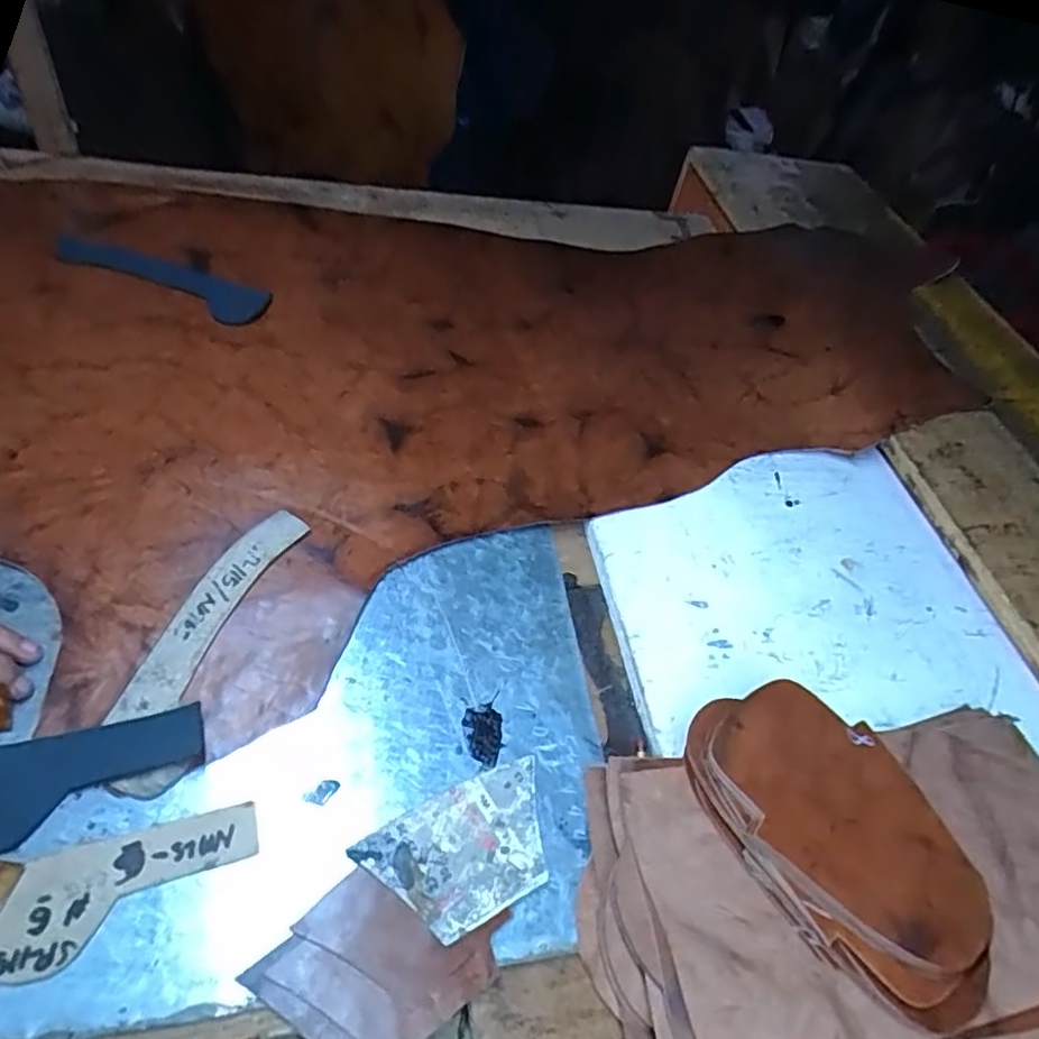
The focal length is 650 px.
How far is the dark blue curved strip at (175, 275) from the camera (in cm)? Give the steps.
Endpoints: (57, 241), (262, 314)
True span ≈ 21.4 cm
Span in the image = √((262 − 57)² + (314 − 241)²) = 218 px
Depth = focal length × true span ÷ span in the image = 650 × 21.4 ÷ 218 = 63.8 cm
